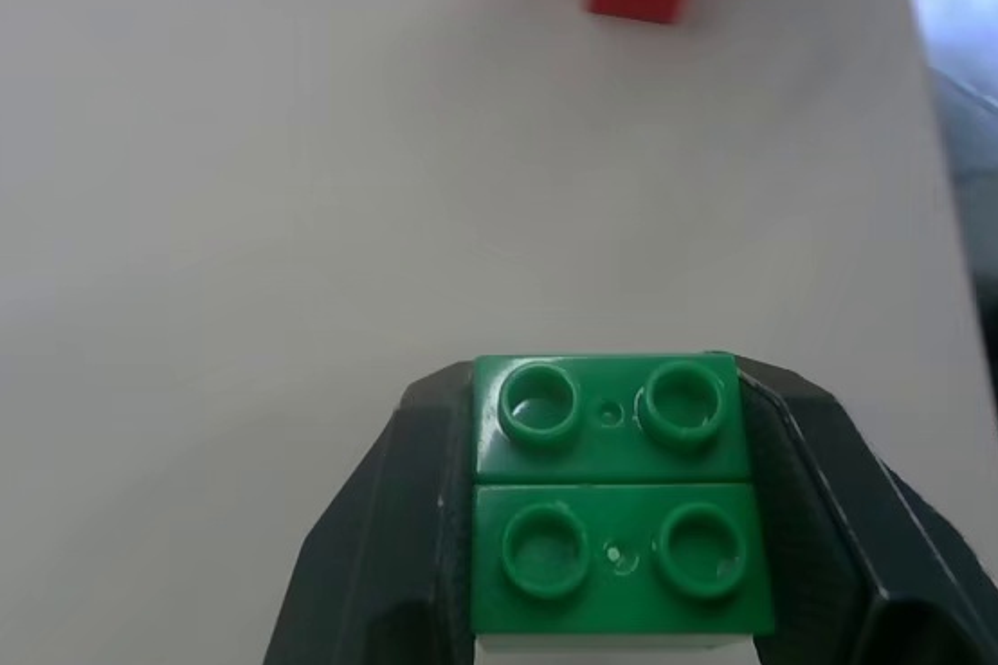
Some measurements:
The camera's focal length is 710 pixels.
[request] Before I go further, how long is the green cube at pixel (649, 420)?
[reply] 3.1 centimeters.
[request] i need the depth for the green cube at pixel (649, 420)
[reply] 8.1 centimeters.
